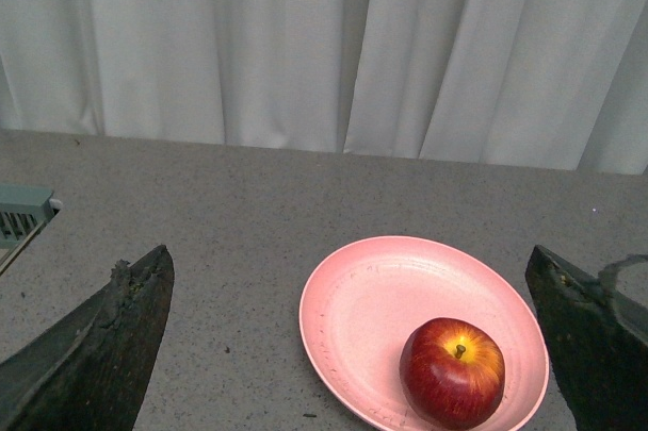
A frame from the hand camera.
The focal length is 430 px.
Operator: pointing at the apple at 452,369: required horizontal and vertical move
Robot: 9.5 cm right / 20.2 cm down
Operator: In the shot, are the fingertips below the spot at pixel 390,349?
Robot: no
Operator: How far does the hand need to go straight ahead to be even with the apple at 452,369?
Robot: 11.6 cm
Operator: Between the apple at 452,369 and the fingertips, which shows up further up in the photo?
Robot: the fingertips
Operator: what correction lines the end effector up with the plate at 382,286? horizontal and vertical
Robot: 7.2 cm right / 26.0 cm down
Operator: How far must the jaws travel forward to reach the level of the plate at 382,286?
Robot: 26.1 cm
